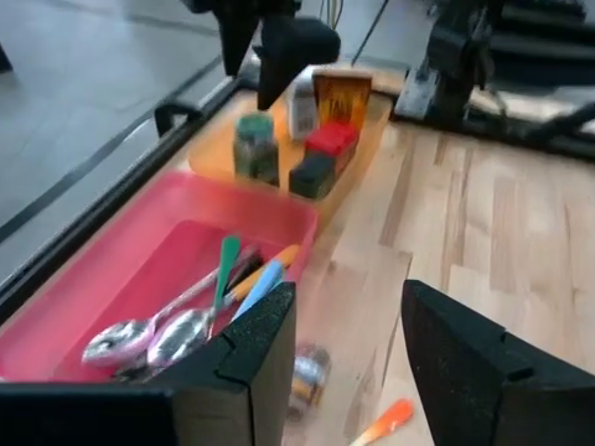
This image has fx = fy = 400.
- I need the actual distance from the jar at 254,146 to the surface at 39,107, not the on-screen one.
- Around 257.7 cm.
